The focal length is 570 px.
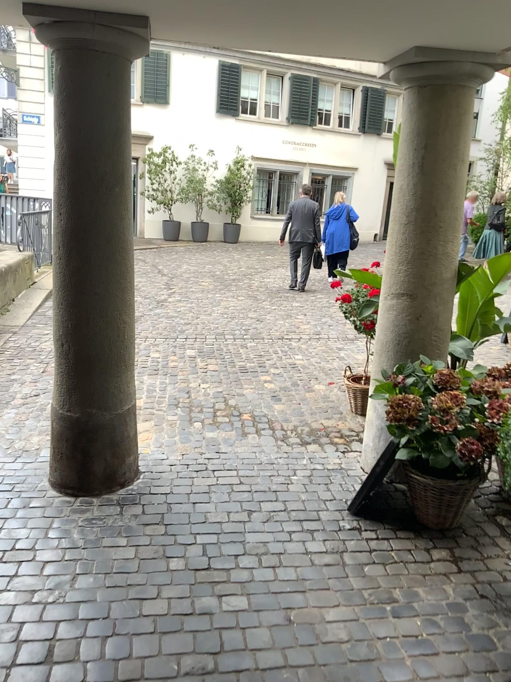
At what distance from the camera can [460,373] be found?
281 centimetres

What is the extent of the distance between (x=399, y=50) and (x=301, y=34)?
0.51 m

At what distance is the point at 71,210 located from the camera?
259 centimetres

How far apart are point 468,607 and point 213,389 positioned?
2711 millimetres

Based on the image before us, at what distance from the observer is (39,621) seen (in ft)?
6.38

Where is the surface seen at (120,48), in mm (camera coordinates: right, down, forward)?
(-571, -1208, 2395)

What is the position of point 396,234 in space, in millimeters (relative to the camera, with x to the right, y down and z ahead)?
(749, -522, 2980)

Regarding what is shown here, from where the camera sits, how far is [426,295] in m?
2.91

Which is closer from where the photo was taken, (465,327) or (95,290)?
(95,290)

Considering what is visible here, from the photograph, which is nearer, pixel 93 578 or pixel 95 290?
pixel 93 578

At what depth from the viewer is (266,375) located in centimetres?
492

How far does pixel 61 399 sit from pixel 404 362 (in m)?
1.76

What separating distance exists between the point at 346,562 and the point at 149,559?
82 centimetres

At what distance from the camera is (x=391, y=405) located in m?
2.68

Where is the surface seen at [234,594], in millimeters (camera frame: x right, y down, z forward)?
(-76, 982, 2133)

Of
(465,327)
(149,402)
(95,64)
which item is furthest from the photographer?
(149,402)

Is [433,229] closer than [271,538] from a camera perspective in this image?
No

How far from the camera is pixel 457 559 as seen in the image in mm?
2426

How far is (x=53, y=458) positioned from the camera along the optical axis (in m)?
2.85

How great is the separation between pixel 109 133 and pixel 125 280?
2.15 ft

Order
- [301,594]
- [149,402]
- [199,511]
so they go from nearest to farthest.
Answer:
[301,594] → [199,511] → [149,402]

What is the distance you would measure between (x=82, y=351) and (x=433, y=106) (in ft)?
6.75

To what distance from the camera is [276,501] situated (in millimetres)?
2838
